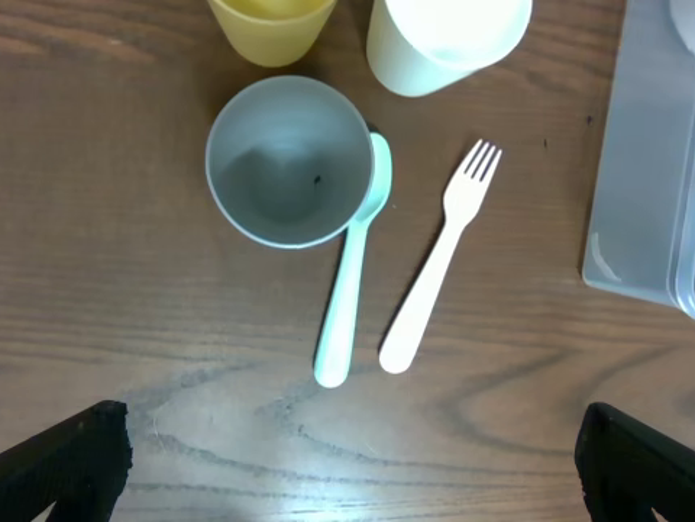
viewer distance to the spot at (81, 96): 27 centimetres.
3D dist the spot at (81, 96) to the spot at (372, 36): 17 centimetres.
the spot at (372, 36) z-depth: 27 centimetres.
the spot at (235, 200) camera distance: 24 centimetres.
more distant: the spot at (188, 116) or the spot at (514, 492): The spot at (514, 492).
distance camera to the spot at (627, 329): 34 centimetres.
distance from camera to the spot at (459, 476): 32 centimetres.
